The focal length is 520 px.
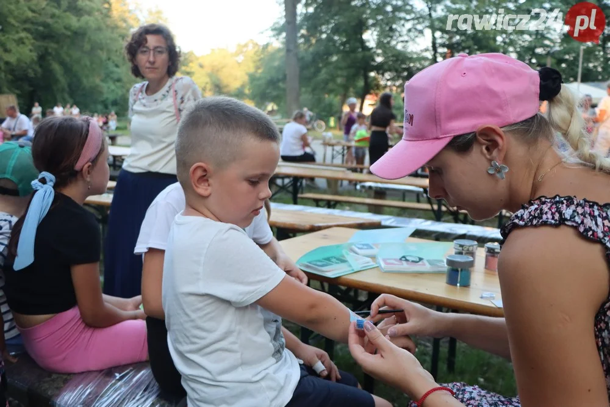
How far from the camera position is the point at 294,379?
5.01ft

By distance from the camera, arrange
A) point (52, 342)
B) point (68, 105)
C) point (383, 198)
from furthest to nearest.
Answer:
point (68, 105) → point (383, 198) → point (52, 342)

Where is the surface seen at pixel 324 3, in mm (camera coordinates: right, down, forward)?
(936, -9750, 25250)

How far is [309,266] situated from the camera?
7.64ft

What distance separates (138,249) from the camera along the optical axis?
6.01ft

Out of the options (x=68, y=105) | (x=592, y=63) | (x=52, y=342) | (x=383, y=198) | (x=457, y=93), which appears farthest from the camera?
(x=68, y=105)

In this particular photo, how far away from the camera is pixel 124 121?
46.7m

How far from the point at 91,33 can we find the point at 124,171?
32.3 meters

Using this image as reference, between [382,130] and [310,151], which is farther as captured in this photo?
[310,151]

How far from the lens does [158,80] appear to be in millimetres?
3355

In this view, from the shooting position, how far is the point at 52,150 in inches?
83.1

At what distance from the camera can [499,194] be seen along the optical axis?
124 cm

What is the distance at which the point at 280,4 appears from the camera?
26.7 metres

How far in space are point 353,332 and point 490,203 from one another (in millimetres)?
506

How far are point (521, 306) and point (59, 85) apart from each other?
35305 mm

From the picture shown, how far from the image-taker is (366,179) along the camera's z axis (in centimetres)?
684

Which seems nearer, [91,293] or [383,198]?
[91,293]

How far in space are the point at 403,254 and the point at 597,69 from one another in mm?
26651

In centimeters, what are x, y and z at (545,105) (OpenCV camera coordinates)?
(59, -24, 128)

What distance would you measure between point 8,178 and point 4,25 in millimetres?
30265

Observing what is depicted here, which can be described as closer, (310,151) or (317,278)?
(317,278)

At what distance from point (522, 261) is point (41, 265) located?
5.50 ft

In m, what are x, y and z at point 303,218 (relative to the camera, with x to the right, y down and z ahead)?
(-0.01, 0.12, 4.20)
